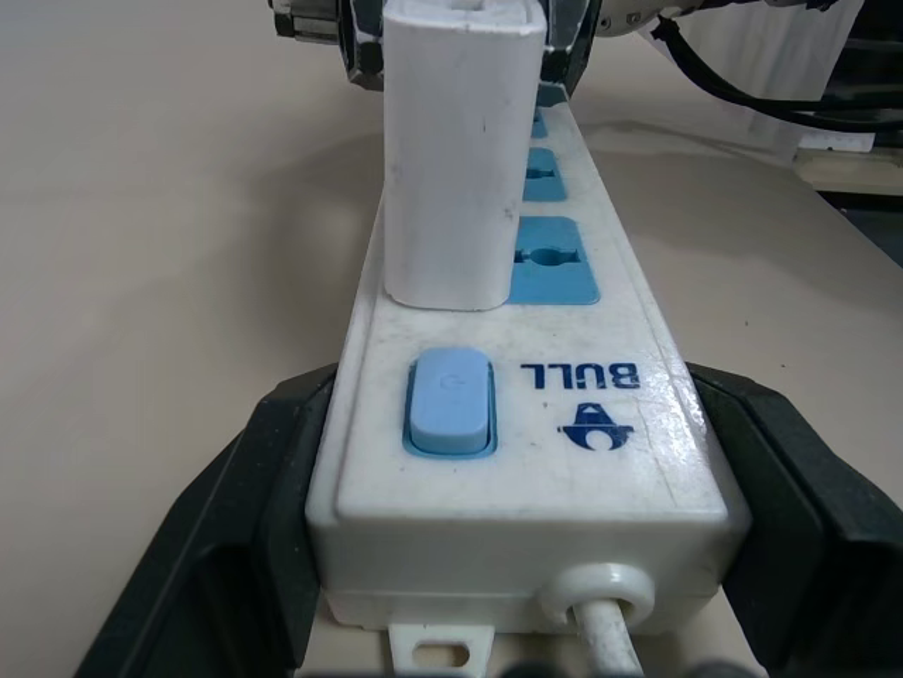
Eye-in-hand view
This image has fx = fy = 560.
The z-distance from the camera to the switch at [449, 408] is 7.7 centimetres.
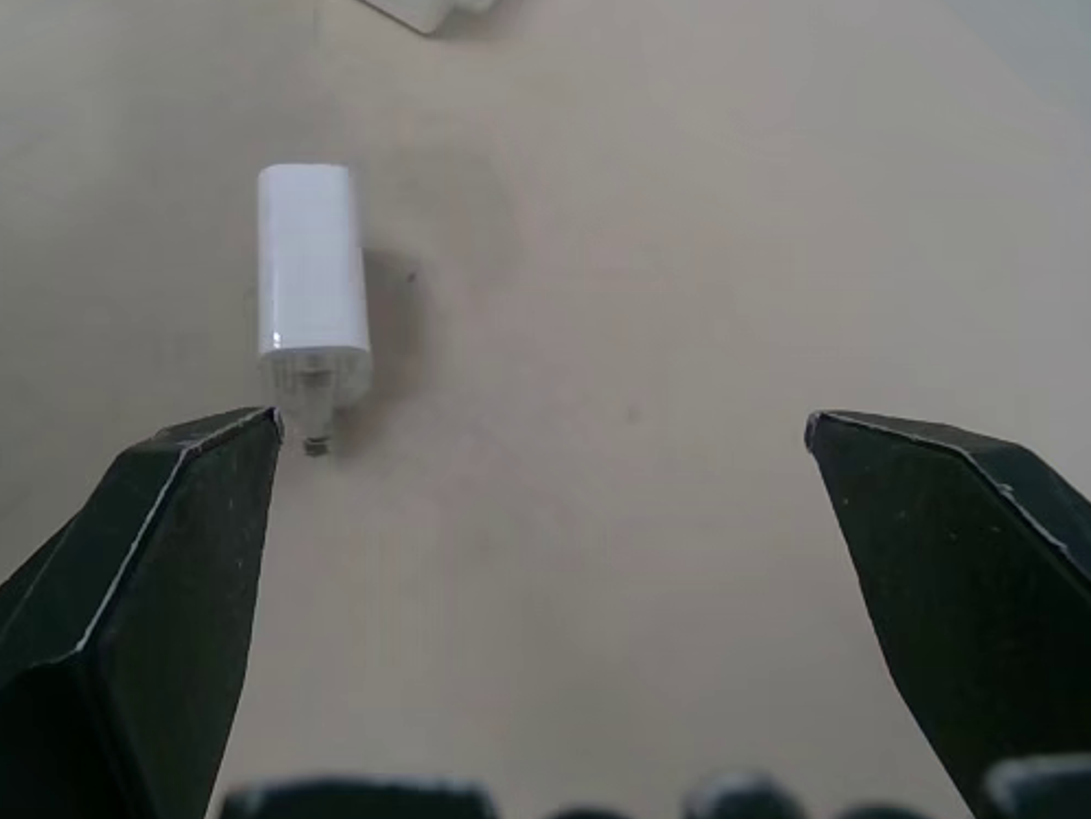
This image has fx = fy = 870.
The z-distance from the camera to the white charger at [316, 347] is 16.7 centimetres.
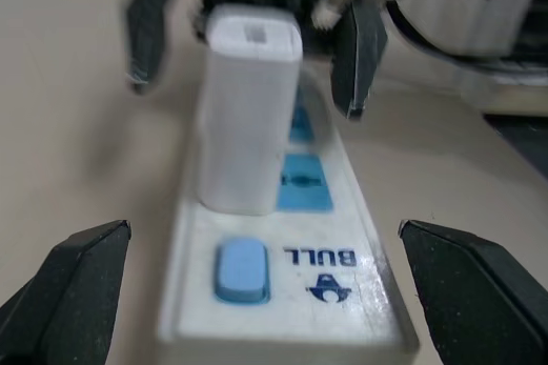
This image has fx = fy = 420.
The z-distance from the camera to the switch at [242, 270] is 10.4 centimetres.
